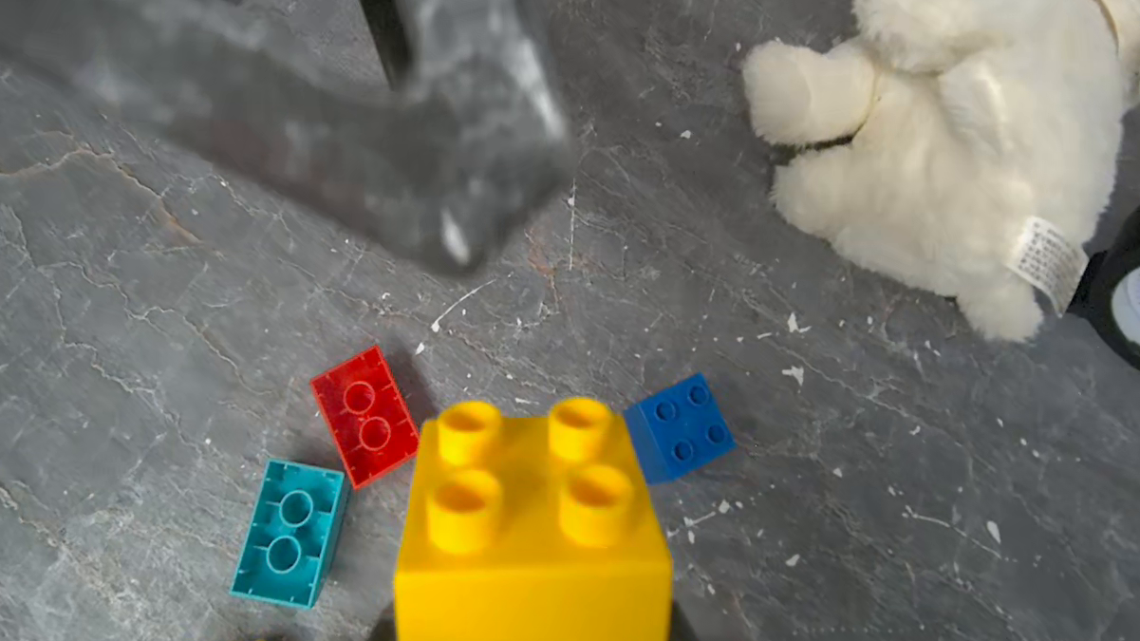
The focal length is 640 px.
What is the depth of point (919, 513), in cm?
30.1
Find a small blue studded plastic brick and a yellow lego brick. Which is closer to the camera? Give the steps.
Small blue studded plastic brick: pixel (295, 524), depth ≈ 25.1 cm
Yellow lego brick: pixel (535, 560), depth ≈ 7.0 cm
Comparison: 7.0 < 25.1
Closer to the camera: yellow lego brick
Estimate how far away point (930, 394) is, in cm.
32.1
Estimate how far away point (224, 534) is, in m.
0.27
